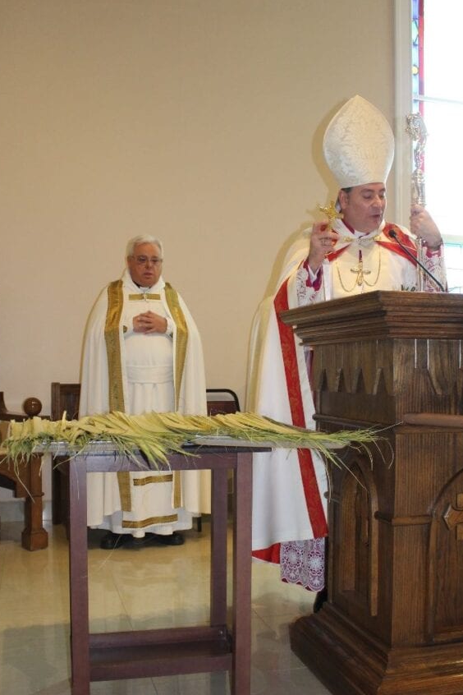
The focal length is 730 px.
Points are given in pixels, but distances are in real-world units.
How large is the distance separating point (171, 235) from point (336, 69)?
74.8 inches

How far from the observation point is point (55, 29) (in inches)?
205

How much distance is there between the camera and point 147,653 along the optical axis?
7.22 ft

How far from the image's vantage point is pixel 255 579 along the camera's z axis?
349cm

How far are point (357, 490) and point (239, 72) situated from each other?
421 cm

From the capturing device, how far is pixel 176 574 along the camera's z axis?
361 centimetres

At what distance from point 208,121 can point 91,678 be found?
434 cm

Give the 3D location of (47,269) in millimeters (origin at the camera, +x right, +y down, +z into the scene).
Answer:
(-1280, -537, 5117)

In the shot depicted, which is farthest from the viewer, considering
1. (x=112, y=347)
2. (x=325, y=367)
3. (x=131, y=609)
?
(x=112, y=347)

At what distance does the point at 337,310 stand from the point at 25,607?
1934 millimetres

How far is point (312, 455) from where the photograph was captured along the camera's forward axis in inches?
100

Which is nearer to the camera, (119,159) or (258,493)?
(258,493)

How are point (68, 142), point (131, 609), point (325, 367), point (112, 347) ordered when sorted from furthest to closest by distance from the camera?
point (68, 142)
point (112, 347)
point (131, 609)
point (325, 367)

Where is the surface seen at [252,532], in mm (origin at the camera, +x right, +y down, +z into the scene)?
(68, 600, 2357)

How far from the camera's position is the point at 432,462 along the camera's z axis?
1.97 metres

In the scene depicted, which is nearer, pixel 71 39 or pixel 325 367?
pixel 325 367

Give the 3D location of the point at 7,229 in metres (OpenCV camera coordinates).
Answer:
(-1.53, -0.80, 5.04)

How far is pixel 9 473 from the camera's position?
4254 millimetres

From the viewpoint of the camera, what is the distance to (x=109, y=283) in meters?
4.71

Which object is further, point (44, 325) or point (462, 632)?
point (44, 325)

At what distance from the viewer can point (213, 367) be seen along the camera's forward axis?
5490mm

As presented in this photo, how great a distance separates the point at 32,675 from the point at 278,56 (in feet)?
15.8

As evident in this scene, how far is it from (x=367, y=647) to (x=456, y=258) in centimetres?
471
